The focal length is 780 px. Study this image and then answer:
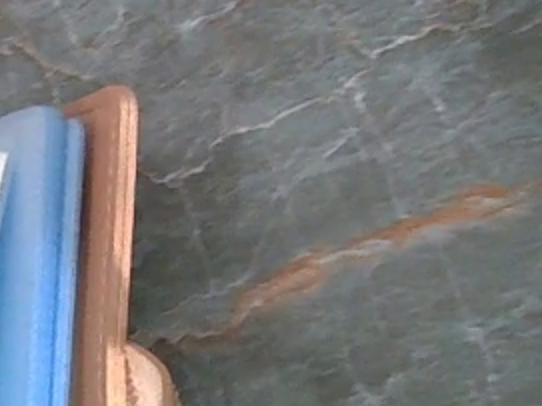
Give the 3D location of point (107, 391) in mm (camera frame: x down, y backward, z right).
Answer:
(29, -119, -26)

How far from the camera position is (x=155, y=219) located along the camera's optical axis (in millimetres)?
157

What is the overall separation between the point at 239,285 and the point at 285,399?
0.074 feet

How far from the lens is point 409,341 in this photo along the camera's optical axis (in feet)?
0.441

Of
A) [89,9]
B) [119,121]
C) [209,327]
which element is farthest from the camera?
[89,9]

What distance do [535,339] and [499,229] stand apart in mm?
18

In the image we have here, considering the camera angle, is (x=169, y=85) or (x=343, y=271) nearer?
(x=343, y=271)

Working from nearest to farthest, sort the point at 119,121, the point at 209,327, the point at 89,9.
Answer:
the point at 119,121 < the point at 209,327 < the point at 89,9

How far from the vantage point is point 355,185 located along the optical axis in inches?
5.60

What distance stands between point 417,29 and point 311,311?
5.3 cm

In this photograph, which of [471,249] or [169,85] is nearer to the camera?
[471,249]

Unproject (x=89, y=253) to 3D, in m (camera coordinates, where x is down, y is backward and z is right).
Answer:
(0.008, -0.128, -0.030)

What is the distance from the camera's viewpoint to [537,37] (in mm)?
134

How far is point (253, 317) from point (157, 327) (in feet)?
0.068

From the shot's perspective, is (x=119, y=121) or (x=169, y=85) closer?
(x=119, y=121)

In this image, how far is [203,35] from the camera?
0.159 m

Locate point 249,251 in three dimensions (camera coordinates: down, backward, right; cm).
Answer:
(0.9, -14.8, -0.4)

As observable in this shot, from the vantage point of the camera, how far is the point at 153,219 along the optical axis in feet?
0.516

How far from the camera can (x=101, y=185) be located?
0.423 feet

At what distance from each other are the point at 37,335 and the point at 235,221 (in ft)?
0.148

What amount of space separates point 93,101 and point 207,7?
0.127 ft

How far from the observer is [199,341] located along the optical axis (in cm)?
14.9

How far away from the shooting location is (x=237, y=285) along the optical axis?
148 mm
